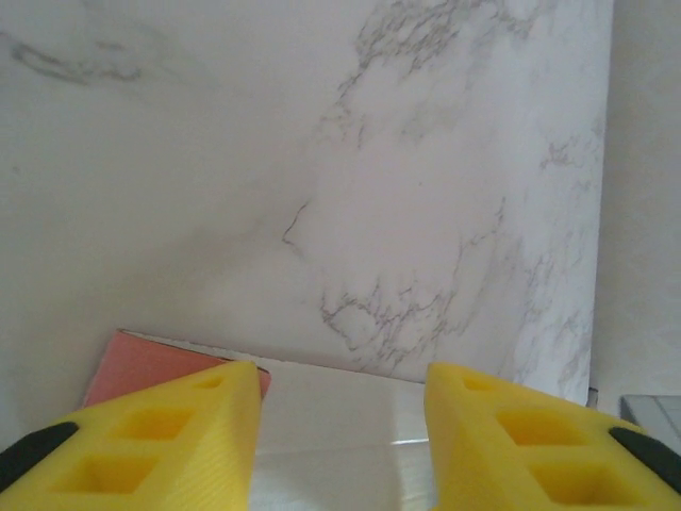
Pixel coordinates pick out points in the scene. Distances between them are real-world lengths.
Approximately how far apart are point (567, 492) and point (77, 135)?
0.098 meters

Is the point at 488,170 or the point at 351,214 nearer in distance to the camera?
the point at 351,214

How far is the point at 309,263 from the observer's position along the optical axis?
12.1cm

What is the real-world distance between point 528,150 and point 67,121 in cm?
24.2

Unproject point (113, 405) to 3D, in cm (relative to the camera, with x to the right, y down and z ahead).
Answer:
(-3.9, 2.6, 7.1)

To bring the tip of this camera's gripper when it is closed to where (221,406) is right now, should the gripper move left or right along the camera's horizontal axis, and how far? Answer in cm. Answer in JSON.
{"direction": "left", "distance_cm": 2.1}

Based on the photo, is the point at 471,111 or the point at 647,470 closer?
the point at 647,470

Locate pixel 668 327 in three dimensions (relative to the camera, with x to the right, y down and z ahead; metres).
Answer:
(0.397, 0.089, 0.496)

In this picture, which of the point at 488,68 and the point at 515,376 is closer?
the point at 488,68

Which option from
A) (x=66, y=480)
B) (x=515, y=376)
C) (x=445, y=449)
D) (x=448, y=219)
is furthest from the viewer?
(x=515, y=376)

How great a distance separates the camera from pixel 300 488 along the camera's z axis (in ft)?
0.428

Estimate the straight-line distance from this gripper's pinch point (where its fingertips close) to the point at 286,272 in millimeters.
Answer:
35

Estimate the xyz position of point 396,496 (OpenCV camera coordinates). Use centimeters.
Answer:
(2.5, 10.5, 17.8)

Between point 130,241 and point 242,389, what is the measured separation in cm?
3.7

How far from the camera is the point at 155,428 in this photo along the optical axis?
7.2 cm

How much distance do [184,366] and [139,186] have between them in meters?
0.040

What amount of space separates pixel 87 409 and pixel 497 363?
234 mm

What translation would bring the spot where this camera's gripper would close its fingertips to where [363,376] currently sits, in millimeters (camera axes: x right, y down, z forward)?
(8, 14, 53)

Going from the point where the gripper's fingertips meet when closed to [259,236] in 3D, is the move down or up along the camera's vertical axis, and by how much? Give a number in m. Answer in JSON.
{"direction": "up", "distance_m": 0.034}

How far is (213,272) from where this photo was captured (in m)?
0.097

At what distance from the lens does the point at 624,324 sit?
52.6 cm

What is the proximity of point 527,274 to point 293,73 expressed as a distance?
8.91 inches

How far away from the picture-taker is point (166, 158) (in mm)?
86

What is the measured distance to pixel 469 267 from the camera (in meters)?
0.205

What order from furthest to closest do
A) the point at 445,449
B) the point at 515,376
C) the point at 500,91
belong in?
the point at 515,376 → the point at 500,91 → the point at 445,449

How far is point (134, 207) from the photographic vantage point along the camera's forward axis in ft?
0.270

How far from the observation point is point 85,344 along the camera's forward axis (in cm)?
7.9
